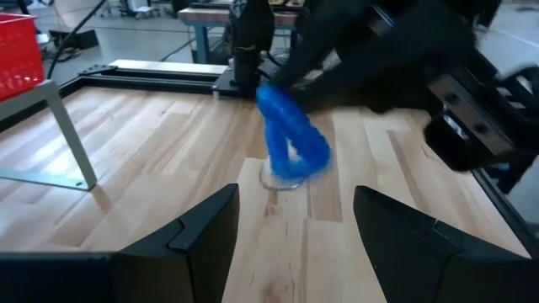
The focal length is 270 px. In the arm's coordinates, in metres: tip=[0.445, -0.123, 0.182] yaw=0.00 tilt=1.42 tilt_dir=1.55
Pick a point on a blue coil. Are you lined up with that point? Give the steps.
Blue coil: pixel (289, 127)
Where the gripper would land if lowered vertically: (296, 201)
Gap right in the image ~ -0.007 m
Gap up in the image ~ -0.007 m (measured parallel to the ground, though from here the point appears above the landing spot)
Image right, in the arm's axes = (cos(yaw), sin(yaw)) = (cos(0.00), sin(0.00)) = (1.000, 0.000)
Image up, in the arm's axes = (-sin(yaw), cos(yaw)) = (0.000, 1.000)
Move = gap right * image right + gap up * image up = -0.007 * (1.000, 0.000) + (-0.007) * (0.000, 1.000) = (-0.007, -0.007) m
New position = tip + move = (0.445, -0.123) + (-0.007, -0.007) = (0.438, -0.130) m
Length of the move = sqrt((-0.007)**2 + (-0.007)**2) = 0.010 m
Lined up (within 0.02 m)? 0.010 < 0.02, so yes
